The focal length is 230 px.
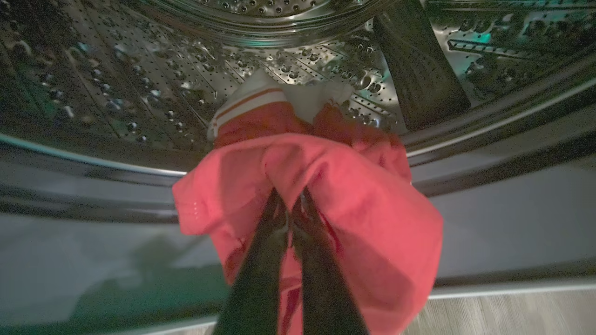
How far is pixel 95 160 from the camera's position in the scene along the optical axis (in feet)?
0.45

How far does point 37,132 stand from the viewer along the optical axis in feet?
0.39

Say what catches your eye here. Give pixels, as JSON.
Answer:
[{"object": "steel drum", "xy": [139, 93]}]
